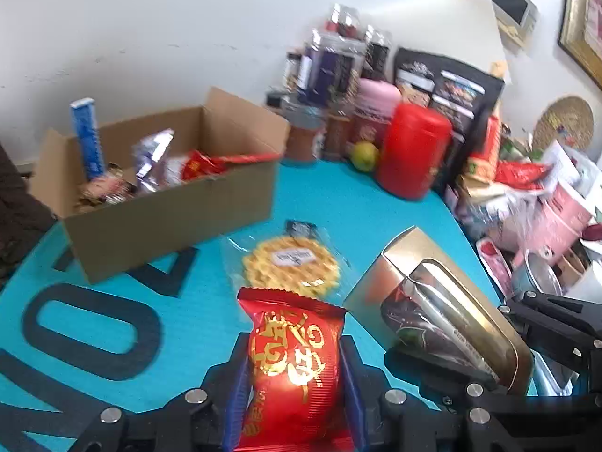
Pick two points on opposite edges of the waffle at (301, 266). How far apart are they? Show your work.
Actual size ≈ 9.4 cm
Edges: (245, 256), (339, 273)
Size in the image = √((339 - 245)² + (273 - 256)²) = 96 px
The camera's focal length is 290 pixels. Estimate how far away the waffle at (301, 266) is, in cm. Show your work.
Depth = focal length × actual size / size in the image = 290 × 9.4 / 96 = 28.4 cm
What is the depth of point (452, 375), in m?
0.10
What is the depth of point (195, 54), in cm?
47.5
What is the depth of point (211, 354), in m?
0.22
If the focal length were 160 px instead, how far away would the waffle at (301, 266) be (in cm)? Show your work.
Depth = focal length × actual size / size in the image = 160 × 9.4 / 96 = 15.7 cm
